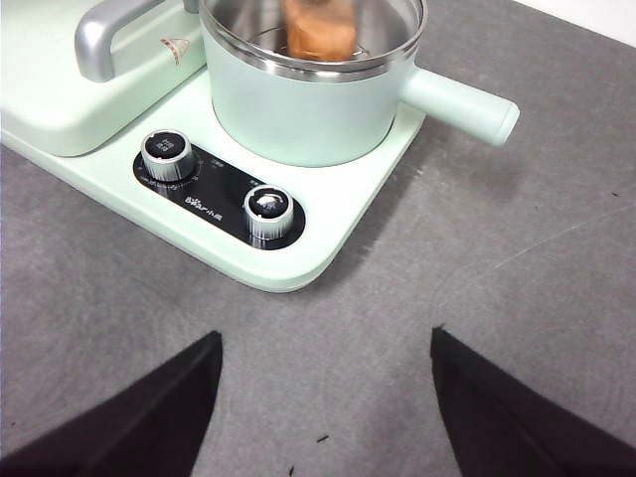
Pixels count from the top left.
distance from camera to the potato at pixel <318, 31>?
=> approximately 31.0 cm
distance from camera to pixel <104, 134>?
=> approximately 32.2 cm
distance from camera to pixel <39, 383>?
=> approximately 28.8 cm
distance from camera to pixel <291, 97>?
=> approximately 28.7 cm
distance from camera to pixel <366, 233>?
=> approximately 38.2 cm
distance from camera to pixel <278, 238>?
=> approximately 30.2 cm
